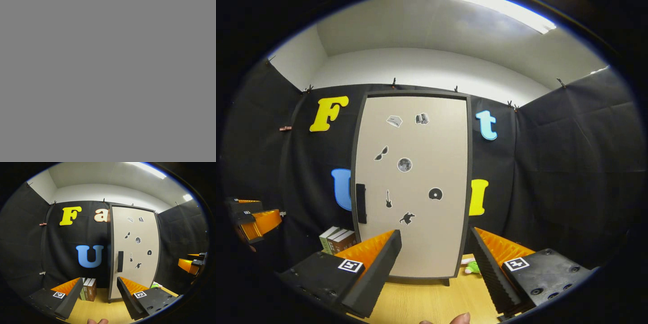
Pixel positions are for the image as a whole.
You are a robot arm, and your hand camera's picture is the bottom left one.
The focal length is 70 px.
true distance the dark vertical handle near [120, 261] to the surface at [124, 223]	25.3 cm
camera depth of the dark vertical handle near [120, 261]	37.9 cm
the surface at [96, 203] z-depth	84.2 cm
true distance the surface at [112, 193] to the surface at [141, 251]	107.5 cm
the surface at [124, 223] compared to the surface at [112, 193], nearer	the surface at [124, 223]
